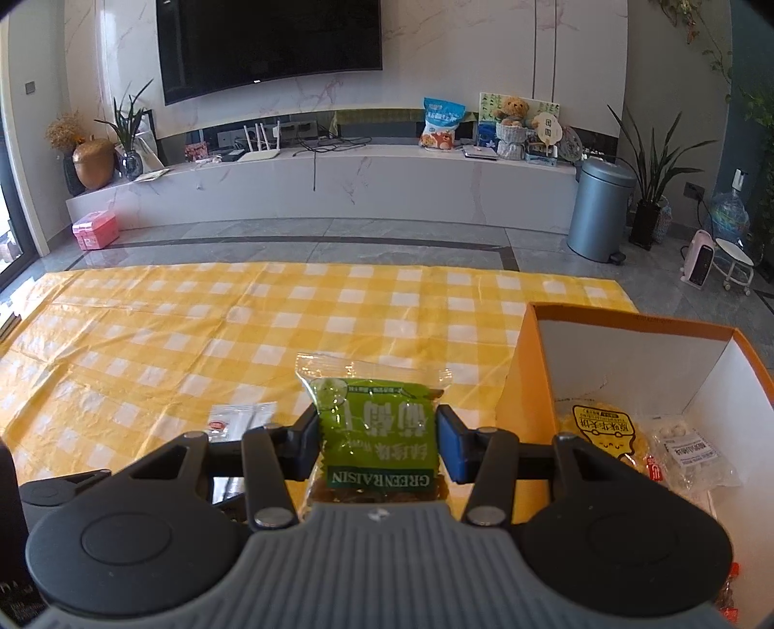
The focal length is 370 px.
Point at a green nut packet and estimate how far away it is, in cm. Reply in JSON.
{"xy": [377, 424], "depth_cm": 12.5}
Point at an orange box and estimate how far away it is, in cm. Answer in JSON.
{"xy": [646, 366], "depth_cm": 23.0}
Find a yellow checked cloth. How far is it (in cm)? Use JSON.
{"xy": [119, 361], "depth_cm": 34.6}
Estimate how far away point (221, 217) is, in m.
1.666
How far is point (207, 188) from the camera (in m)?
1.575
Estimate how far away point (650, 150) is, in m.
1.264
